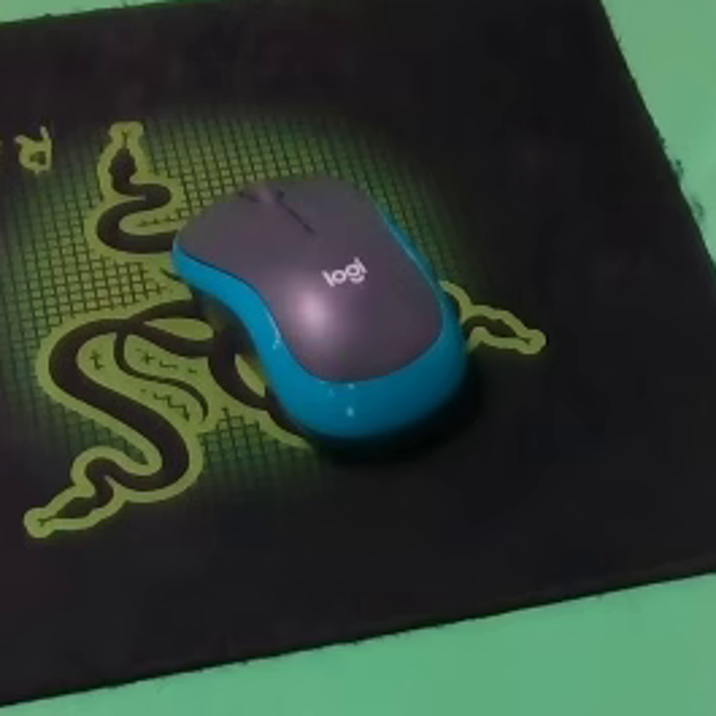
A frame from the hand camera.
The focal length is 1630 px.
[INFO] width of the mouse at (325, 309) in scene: 5.2 centimetres.
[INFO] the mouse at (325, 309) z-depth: 41.7 centimetres.
